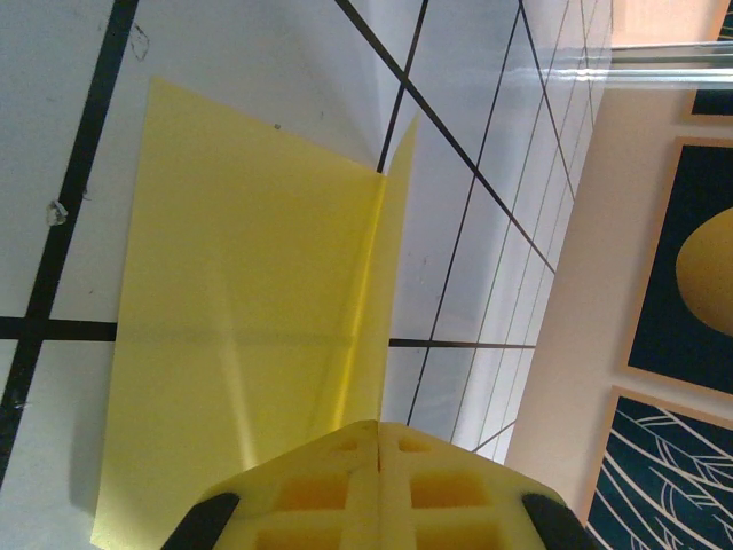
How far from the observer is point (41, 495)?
0.290ft

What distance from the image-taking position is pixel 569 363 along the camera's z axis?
0.630 meters

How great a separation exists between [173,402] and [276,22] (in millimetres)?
97

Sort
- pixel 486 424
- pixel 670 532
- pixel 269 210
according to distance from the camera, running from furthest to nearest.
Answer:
1. pixel 670 532
2. pixel 486 424
3. pixel 269 210

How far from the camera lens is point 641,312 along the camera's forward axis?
60.4cm

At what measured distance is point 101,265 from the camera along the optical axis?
0.289ft

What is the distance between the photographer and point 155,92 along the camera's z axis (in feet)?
0.293

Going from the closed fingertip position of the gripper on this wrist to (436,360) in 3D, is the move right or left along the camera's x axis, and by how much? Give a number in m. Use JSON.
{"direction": "right", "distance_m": 0.042}

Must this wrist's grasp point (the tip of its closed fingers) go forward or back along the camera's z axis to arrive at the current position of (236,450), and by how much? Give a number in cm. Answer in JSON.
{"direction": "forward", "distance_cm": 3.9}

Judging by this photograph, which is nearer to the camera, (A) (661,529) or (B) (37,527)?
(B) (37,527)

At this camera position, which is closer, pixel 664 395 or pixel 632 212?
pixel 664 395

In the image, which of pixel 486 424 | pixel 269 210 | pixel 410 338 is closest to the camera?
pixel 269 210

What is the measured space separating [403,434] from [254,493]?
30mm

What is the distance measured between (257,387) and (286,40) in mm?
96

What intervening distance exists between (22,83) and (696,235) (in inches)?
28.19

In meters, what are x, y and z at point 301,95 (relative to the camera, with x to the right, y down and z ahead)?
(-0.017, -0.050, 0.124)

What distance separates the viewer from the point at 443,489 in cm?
7.3

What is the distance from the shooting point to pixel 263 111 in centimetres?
11.4

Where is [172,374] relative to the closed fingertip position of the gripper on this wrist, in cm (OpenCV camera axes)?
(-4.7, -1.1, 1.4)

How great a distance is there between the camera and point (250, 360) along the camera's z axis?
130mm

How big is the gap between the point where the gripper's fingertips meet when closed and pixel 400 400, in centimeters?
14.5

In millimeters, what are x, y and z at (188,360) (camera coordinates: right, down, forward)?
(-44, 20, 112)

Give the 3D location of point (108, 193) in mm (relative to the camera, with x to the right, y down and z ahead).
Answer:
(-49, -16, 86)

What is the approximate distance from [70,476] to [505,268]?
12.83 inches

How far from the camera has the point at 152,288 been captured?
9.9 cm

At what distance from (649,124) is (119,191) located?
0.730 m

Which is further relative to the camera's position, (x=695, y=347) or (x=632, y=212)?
(x=632, y=212)
